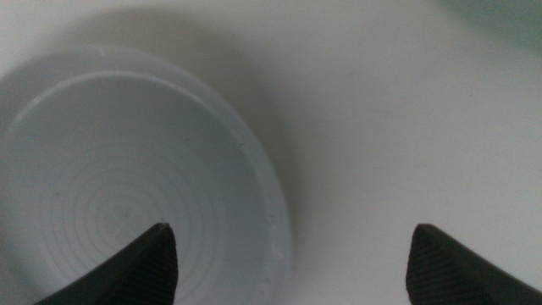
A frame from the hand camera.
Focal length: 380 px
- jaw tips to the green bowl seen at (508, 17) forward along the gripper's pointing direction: 8.2 cm.
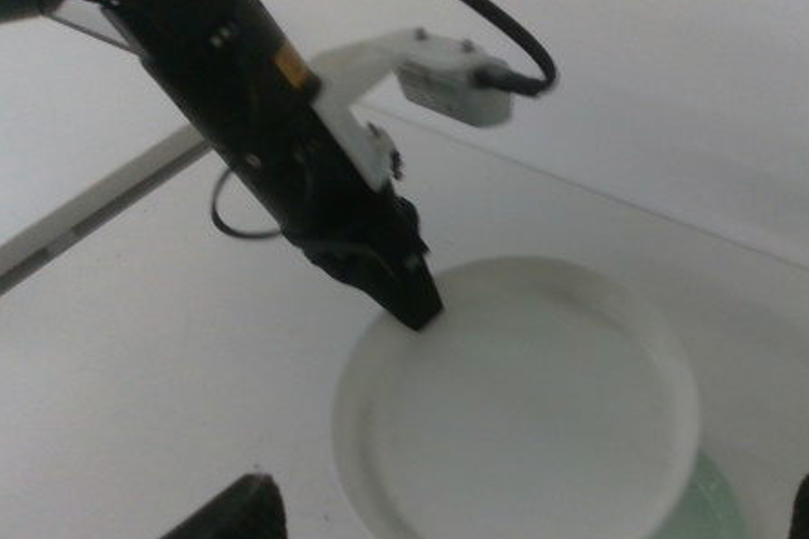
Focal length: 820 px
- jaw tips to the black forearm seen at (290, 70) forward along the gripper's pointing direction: 25.9 cm.
